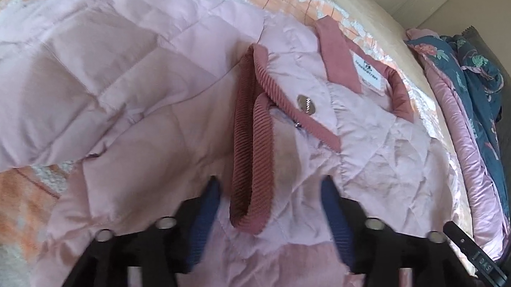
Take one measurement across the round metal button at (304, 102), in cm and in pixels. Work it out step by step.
Physical size ≈ 1.6 cm
Endpoints: (300, 94), (311, 114)
Size in the image = √((311 − 300)² + (114 − 94)²) = 23 px
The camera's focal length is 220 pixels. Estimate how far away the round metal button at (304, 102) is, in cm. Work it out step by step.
Depth = focal length × physical size ÷ size in the image = 220 × 1.6 ÷ 23 = 15.3 cm
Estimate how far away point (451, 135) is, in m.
0.70
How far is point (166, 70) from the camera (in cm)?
12.8
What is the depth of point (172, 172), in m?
0.11
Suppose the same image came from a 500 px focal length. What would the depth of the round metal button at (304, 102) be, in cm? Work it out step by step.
Depth = focal length × physical size ÷ size in the image = 500 × 1.6 ÷ 23 = 34.8 cm
